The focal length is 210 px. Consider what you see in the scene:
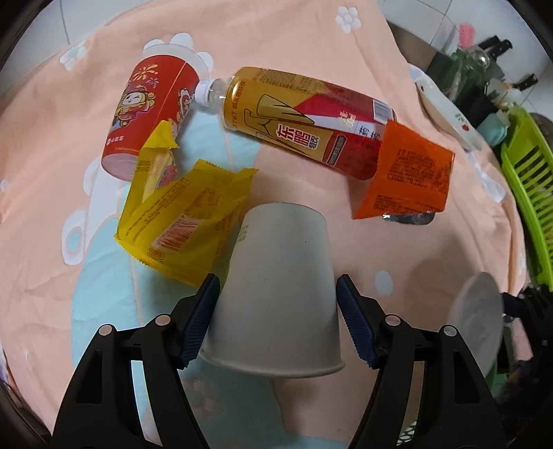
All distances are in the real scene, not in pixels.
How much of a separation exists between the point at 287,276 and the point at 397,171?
0.390 feet

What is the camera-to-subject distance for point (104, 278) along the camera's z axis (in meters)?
0.12

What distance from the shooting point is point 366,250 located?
0.16 metres

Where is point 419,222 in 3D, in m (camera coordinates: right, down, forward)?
(0.139, 0.000, 0.177)

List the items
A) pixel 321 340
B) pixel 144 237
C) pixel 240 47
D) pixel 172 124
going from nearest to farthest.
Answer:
pixel 321 340, pixel 144 237, pixel 172 124, pixel 240 47

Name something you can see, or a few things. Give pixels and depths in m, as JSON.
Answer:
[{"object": "white paper cup", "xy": [277, 294], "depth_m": 0.086}, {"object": "red cup", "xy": [149, 114], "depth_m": 0.122}, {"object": "tea bottle", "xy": [304, 121], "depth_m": 0.144}, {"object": "yellow wrapper", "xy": [183, 228], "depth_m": 0.128}, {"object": "peach cloth", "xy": [346, 52], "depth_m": 0.215}, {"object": "orange sachet", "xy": [404, 176], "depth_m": 0.145}]

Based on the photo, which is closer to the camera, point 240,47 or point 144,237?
point 144,237

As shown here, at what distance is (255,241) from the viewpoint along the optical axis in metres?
0.10

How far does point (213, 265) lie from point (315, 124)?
0.12 m

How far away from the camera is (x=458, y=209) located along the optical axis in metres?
0.20

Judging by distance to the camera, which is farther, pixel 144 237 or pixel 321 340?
pixel 144 237

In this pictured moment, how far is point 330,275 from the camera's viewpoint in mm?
106

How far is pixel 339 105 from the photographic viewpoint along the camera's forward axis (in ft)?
0.44

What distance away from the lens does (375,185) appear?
0.15m

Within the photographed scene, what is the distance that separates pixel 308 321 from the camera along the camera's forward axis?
82 millimetres

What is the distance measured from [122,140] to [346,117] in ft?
0.53

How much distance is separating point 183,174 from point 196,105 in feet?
0.32

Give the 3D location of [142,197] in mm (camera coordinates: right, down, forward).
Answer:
(-94, -18, 126)
